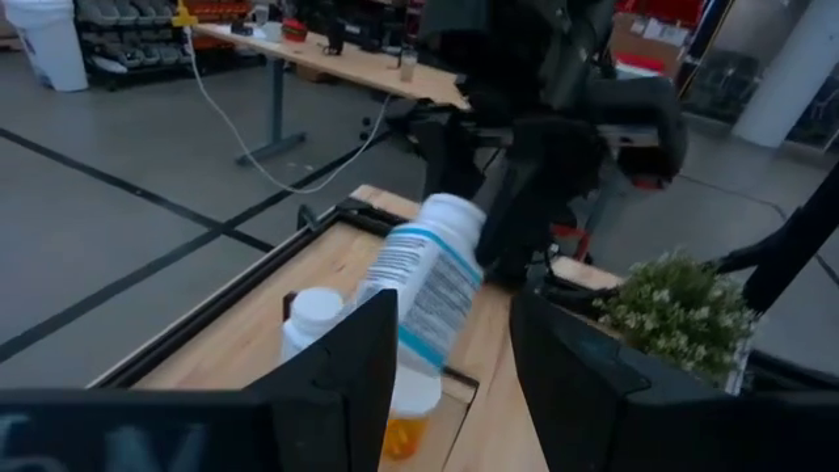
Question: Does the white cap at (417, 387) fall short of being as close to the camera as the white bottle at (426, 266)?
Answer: yes

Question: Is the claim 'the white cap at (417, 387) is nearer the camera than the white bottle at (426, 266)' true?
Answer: no

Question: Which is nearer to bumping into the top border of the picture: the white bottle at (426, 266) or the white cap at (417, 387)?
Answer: the white bottle

